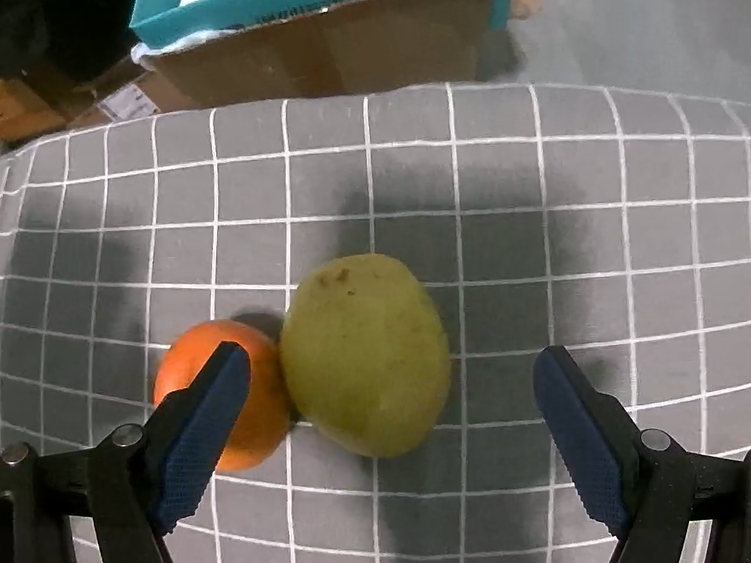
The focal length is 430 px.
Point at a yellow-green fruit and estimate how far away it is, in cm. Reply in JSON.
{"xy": [364, 340], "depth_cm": 13.0}
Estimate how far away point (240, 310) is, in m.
0.199
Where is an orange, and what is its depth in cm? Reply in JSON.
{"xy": [263, 425], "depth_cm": 13.9}
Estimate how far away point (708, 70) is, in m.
0.622
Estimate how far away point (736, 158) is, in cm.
16.6
